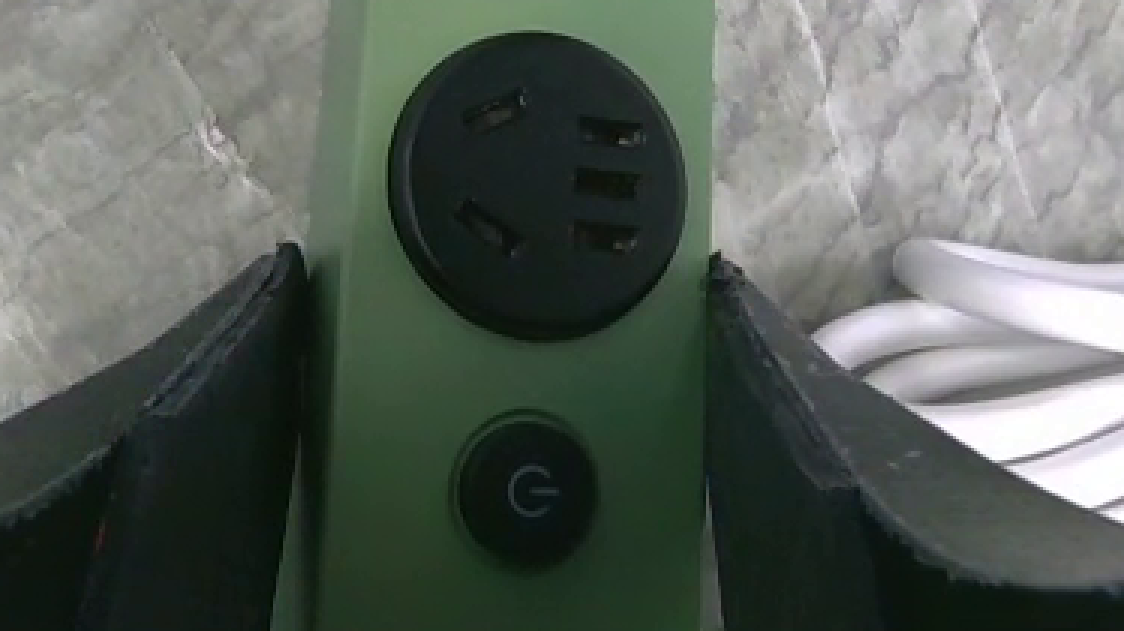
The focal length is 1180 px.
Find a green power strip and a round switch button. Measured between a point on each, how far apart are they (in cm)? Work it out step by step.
Green power strip: at (491, 581), depth: about 12.5 cm
Round switch button: at (524, 479), depth: about 12.6 cm
Difference across the image: about 1.1 cm
Depth difference = 12.6 - 12.5 = 0.1 cm
Straight-line distance = sqrt(difference across the image^2 + depth difference^2) = sqrt(1.1^2 + 0.1^2) = 1.1 cm
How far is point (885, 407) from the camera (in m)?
0.10
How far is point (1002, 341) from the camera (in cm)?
16.9
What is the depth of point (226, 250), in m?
0.15
